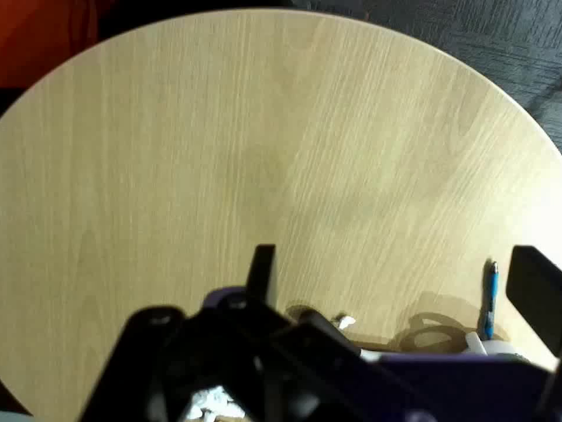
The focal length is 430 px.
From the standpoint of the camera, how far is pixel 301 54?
0.453m

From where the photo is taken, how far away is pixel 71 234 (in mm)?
585

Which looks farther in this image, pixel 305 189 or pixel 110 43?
pixel 305 189

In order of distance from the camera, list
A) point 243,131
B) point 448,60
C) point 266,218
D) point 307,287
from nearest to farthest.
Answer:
point 448,60 < point 243,131 < point 266,218 < point 307,287

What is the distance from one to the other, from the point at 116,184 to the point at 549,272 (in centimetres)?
50.8

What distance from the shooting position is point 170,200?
0.551 metres

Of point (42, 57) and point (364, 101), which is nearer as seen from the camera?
point (364, 101)

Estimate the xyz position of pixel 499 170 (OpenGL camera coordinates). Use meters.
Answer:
(0.264, 0.049, -0.503)

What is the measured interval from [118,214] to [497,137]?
474 mm

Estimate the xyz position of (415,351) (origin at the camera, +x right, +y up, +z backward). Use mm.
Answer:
(210, -218, -654)

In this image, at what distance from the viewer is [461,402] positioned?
8.1 centimetres

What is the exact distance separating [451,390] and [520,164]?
494mm

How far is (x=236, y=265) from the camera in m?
0.594

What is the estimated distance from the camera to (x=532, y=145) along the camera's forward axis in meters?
0.485

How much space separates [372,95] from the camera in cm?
46.9

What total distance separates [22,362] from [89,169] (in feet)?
1.184

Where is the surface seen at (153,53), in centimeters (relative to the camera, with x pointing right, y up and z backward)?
(-13.4, 16.6, -46.3)

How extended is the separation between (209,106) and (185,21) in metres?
0.089

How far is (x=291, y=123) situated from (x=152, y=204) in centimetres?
20.8

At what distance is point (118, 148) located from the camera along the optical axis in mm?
521

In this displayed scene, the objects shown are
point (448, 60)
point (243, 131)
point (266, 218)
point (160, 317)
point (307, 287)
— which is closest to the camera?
point (160, 317)

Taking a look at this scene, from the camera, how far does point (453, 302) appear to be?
1.982 feet
